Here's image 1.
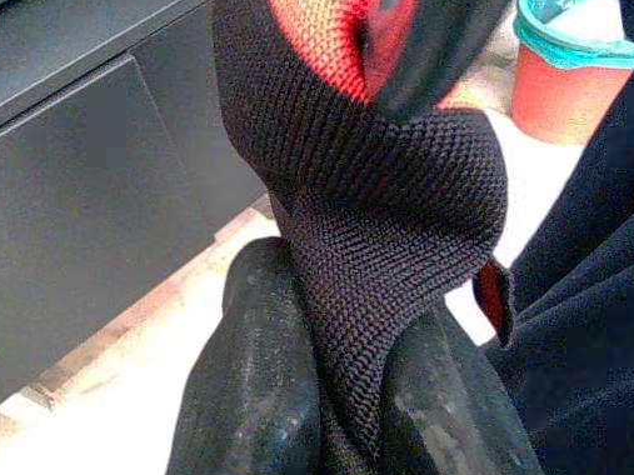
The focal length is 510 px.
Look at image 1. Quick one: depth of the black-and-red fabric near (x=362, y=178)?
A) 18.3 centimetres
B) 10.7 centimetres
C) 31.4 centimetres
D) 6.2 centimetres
D)
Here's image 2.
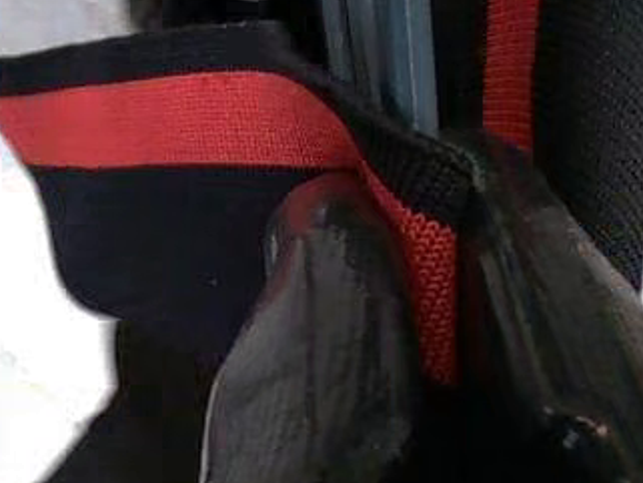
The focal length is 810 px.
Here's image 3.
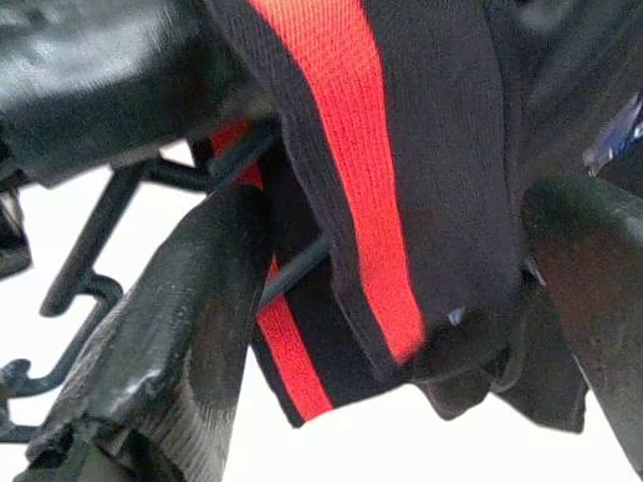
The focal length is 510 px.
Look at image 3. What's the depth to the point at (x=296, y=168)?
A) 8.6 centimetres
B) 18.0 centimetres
A)
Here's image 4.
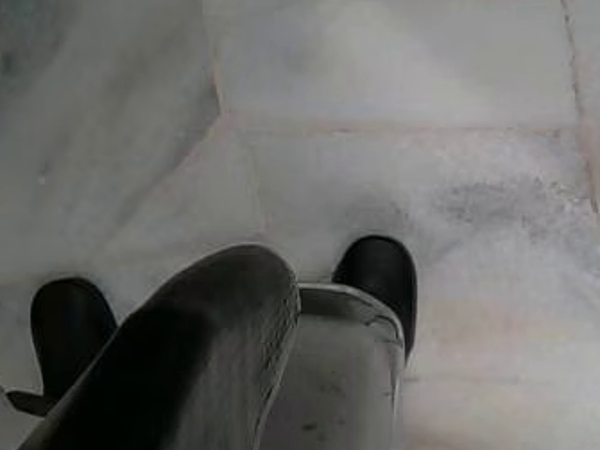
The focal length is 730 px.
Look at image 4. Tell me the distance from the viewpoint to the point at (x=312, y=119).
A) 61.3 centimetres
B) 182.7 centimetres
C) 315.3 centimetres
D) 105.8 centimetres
A)
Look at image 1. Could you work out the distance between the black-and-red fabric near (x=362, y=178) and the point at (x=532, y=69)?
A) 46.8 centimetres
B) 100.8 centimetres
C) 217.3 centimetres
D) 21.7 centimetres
B)
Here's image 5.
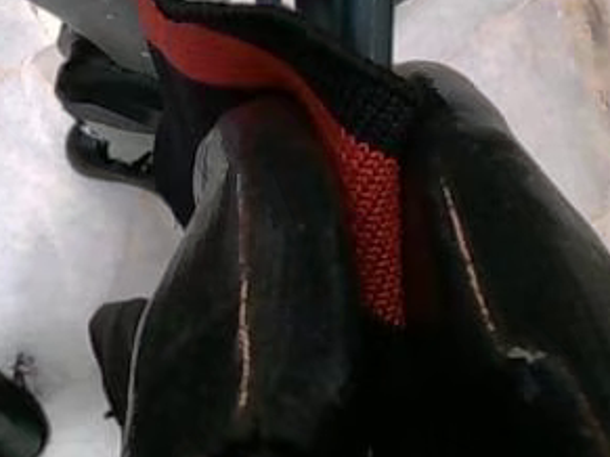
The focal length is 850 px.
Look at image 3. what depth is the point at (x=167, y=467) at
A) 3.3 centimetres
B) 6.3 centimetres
B)
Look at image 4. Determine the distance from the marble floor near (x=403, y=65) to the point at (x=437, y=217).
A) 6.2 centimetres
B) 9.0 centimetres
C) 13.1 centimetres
C)
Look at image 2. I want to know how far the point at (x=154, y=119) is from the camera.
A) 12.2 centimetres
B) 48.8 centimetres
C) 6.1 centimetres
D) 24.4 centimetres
A)
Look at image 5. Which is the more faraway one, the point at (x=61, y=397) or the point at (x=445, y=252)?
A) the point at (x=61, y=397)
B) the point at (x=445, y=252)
A)
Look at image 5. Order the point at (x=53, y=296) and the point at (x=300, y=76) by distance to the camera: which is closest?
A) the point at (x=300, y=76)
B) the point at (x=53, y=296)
A)
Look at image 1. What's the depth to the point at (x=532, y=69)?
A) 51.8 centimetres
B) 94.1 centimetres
B)
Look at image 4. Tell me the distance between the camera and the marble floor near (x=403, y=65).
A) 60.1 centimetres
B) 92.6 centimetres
A)
